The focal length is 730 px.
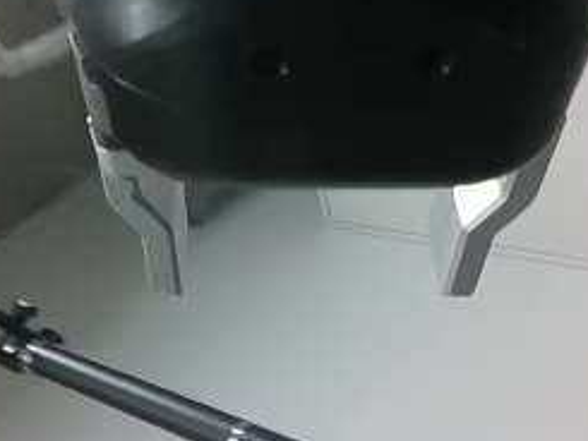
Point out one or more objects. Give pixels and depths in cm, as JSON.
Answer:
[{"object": "dark rod", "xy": [99, 379], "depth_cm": 61.9}]

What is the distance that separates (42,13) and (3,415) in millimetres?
1443

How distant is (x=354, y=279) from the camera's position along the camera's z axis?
179.6 centimetres

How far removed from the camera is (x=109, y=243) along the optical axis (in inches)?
88.53

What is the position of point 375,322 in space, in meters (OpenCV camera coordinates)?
(0.184, 0.230, 1.650)

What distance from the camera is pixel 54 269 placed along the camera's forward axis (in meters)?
2.19

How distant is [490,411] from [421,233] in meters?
0.57

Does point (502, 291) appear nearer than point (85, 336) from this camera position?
Yes

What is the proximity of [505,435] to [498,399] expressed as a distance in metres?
0.09

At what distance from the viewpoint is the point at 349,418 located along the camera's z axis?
1438mm

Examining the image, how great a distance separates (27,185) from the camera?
2.52 meters

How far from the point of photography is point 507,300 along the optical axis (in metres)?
1.62

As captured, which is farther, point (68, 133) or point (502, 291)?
point (68, 133)

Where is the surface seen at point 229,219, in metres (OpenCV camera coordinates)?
(-0.195, -0.004, 2.189)

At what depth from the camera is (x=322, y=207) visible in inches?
78.47

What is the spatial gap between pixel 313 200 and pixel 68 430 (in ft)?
3.15

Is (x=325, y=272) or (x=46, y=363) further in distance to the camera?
(x=325, y=272)

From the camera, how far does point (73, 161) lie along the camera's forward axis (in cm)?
266.5
